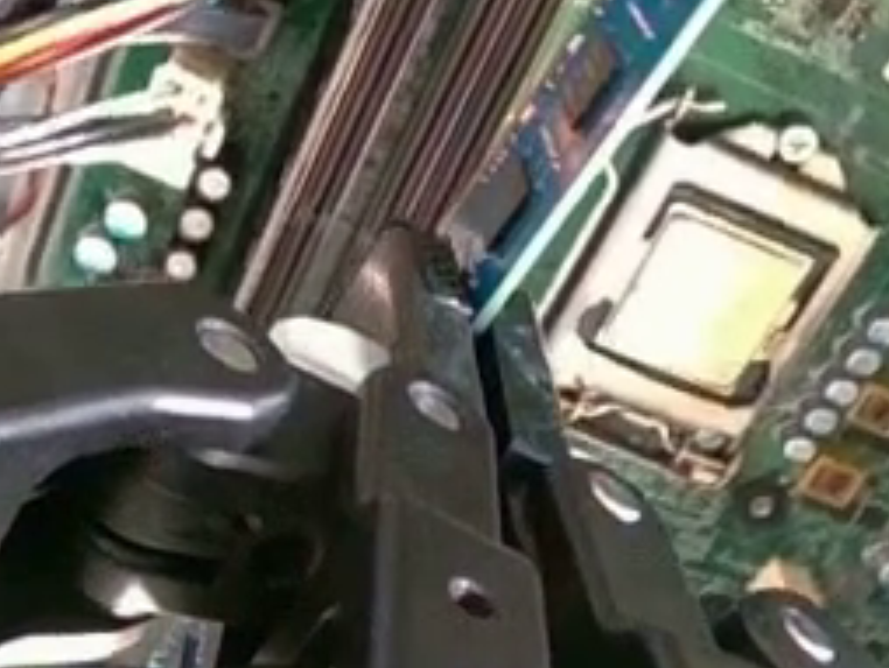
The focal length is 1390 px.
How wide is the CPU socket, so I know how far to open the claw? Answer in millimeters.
about 47 mm
